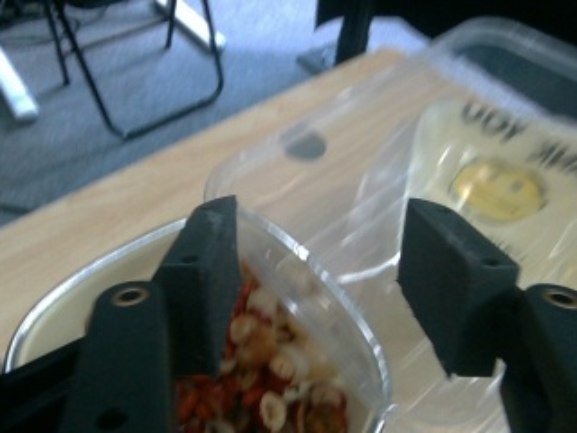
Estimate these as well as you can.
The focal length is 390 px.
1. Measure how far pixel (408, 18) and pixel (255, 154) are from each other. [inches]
53.2 inches
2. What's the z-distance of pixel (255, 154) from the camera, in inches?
16.5 inches
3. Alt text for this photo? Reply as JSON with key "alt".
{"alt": "Black gripper fingers over a round container of red and pale pieces, beside a clear plastic container on a wooden table"}
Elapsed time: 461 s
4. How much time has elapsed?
461 seconds
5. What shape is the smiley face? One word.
Round
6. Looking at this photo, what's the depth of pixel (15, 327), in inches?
11.6 inches
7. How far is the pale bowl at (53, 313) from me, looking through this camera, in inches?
6.9 inches
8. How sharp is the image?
The image is soft and somewhat blurry.
